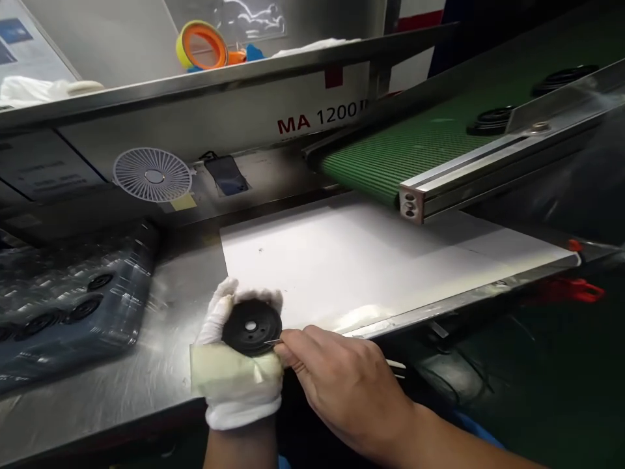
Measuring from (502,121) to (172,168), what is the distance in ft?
1.814

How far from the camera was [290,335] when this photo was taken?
19.7 cm

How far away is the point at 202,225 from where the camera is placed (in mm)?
817

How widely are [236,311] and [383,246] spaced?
0.349 meters

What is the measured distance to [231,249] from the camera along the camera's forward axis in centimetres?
49.5

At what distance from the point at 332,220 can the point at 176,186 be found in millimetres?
398

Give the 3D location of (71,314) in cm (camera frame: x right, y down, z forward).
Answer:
(-40.9, 18.3, 27.8)

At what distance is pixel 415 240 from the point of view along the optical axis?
478 mm

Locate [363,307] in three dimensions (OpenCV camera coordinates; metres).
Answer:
(0.076, 0.151, 0.345)

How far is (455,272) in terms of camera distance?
40.2 cm

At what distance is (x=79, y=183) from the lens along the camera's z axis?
1.512ft

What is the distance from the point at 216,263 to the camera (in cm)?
45.0

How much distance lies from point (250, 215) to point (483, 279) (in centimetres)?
90.7

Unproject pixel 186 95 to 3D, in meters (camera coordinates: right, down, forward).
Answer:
(-0.269, -0.398, 0.387)

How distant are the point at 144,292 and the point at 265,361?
1.218 ft

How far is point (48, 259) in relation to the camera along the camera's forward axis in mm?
423

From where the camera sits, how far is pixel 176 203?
0.554 meters

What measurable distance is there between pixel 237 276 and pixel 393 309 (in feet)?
0.947
